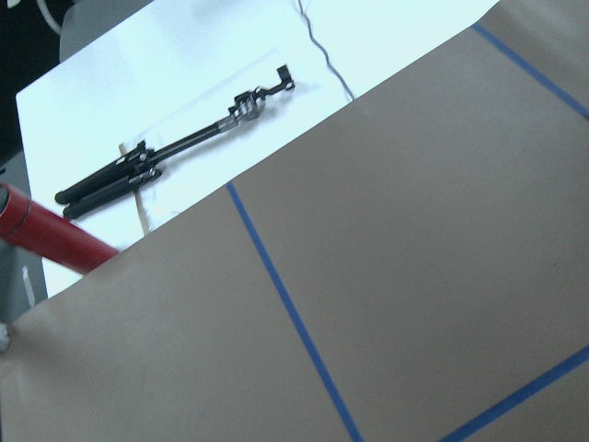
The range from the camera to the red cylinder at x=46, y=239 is 60.3 centimeters.
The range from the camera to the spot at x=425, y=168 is 52.7 centimeters.
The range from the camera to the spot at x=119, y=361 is 54.7 centimeters.
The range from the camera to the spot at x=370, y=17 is 80.8 centimeters.
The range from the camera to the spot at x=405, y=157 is 54.2 centimeters.
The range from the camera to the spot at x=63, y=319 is 60.0 centimeters.
